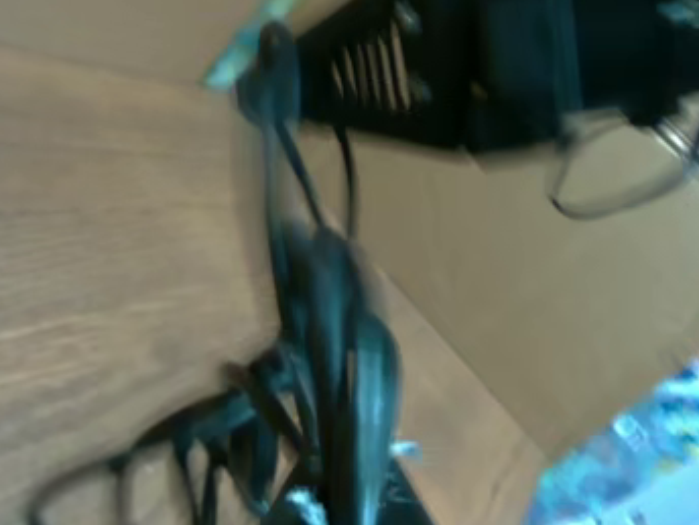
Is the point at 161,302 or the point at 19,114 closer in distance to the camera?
the point at 161,302

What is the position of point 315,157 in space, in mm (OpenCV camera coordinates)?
(-55, -173, 1095)

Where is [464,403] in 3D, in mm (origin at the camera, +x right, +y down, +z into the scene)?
(161, 197, 925)

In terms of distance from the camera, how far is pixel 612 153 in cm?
90.1

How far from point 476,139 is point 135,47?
2.771ft

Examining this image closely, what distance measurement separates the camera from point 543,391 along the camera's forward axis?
985 mm

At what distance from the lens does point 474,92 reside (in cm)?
19.4

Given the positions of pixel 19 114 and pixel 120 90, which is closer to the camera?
pixel 19 114

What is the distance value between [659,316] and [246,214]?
580 millimetres

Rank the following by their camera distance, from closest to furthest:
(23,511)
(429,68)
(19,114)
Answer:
(429,68), (23,511), (19,114)

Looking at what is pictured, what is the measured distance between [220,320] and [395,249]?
44.0cm

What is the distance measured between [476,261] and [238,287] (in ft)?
1.357

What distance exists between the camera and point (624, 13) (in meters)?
0.184

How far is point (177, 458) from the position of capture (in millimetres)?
513

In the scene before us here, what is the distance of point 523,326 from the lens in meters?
0.985

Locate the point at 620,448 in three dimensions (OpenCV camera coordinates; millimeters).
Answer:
(393, 269, 953)

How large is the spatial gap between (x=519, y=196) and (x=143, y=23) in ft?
1.901

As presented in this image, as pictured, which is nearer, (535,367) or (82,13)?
(82,13)

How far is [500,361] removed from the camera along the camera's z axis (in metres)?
1.008

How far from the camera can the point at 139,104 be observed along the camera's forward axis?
893mm

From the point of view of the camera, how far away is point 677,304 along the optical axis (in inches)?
35.06

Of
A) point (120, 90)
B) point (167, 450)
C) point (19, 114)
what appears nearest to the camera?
point (167, 450)

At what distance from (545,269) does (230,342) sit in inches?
20.02
